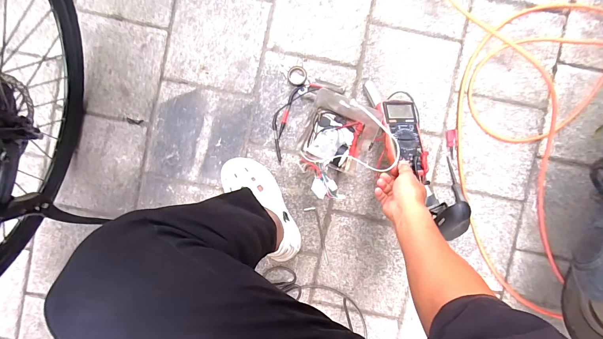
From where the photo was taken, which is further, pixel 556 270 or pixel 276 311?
pixel 556 270

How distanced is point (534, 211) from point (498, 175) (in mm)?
136

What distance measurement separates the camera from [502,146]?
774 mm

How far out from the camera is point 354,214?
0.782 metres

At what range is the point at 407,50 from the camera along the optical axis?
76.7 centimetres

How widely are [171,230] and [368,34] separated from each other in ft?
2.279

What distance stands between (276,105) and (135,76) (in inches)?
14.80

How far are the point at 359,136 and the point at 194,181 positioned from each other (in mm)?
449

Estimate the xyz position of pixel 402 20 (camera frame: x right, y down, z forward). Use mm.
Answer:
(264, -388, 764)

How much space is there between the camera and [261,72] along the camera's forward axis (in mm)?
768

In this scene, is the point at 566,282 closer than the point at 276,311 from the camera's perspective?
No

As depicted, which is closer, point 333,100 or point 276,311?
point 276,311

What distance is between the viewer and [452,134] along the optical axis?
762mm

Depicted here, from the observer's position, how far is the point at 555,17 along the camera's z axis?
2.475 ft

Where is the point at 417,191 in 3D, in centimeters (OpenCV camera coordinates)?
(21.3, 4.0, 53.9)

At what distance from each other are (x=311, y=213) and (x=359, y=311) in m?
0.301

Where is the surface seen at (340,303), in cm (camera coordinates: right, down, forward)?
(10.4, 35.9, 78.8)

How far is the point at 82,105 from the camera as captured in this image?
759 millimetres

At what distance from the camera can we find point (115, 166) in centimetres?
77.5

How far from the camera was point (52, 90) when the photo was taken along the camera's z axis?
772 millimetres

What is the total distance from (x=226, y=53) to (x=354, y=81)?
34.3cm
